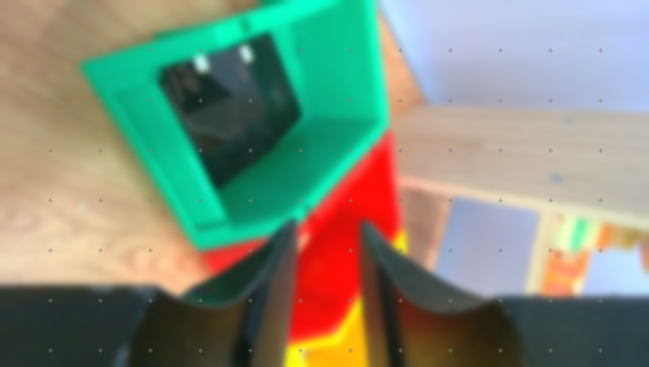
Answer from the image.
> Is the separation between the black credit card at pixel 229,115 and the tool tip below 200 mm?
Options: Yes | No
Yes
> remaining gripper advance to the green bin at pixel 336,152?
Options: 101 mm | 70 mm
101 mm
